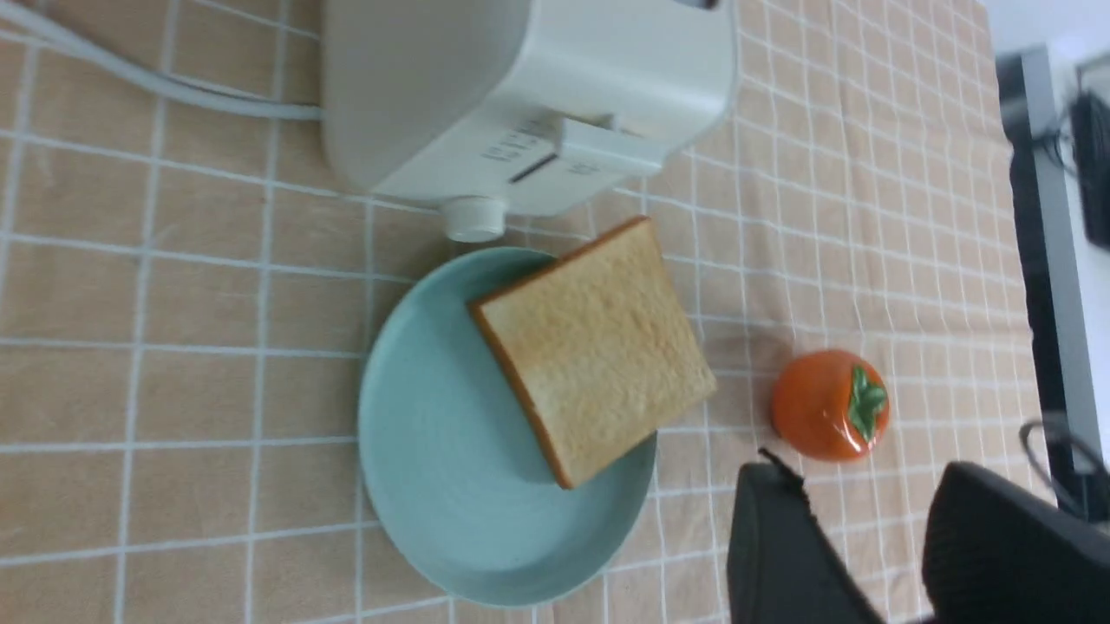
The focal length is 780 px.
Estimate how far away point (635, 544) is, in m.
0.476
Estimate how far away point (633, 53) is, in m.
0.274
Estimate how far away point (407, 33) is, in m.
0.309
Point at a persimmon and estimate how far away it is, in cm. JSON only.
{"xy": [830, 406], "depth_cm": 51.6}
